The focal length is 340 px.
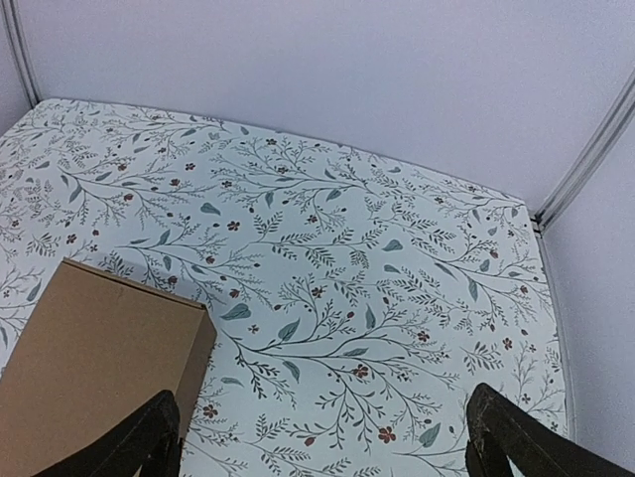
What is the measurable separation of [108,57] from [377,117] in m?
0.530

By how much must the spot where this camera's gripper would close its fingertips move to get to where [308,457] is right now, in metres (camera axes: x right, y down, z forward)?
(-0.012, 0.160, 0.186)

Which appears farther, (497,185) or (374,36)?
(497,185)

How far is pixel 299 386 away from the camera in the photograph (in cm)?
32.5

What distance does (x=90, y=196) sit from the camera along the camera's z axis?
1.414 feet

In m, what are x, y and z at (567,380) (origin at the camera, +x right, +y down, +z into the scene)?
(0.359, 0.207, 0.367)

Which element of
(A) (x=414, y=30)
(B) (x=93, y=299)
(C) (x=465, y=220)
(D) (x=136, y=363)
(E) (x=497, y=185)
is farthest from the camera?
(E) (x=497, y=185)

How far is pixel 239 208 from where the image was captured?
458 millimetres

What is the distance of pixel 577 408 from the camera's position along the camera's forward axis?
0.337 metres

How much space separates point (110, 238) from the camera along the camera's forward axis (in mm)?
394

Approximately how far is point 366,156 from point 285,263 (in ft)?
0.873

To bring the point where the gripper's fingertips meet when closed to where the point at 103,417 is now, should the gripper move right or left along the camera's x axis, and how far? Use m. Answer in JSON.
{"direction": "left", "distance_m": 0.181}

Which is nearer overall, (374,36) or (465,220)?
(374,36)

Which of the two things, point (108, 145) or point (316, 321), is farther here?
point (108, 145)

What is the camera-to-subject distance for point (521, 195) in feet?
1.903

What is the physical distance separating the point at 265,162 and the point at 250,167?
0.087 ft

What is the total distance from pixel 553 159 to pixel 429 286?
0.356m

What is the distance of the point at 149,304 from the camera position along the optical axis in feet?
0.944

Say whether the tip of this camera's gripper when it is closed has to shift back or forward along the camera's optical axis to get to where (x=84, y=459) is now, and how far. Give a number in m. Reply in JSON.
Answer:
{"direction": "back", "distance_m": 0.043}

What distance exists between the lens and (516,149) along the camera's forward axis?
1.678 ft

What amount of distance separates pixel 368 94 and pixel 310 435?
48.0 cm

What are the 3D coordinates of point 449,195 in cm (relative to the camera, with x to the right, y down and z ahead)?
(22.5, -7.1, 55.0)

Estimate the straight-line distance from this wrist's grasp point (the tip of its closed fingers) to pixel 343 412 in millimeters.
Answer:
255

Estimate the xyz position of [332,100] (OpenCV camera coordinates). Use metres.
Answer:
(0.023, -0.222, 0.526)

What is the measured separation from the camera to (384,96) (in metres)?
0.503

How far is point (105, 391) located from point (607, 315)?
0.625m

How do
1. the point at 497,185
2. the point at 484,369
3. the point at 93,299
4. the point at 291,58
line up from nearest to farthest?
the point at 93,299 < the point at 484,369 < the point at 291,58 < the point at 497,185
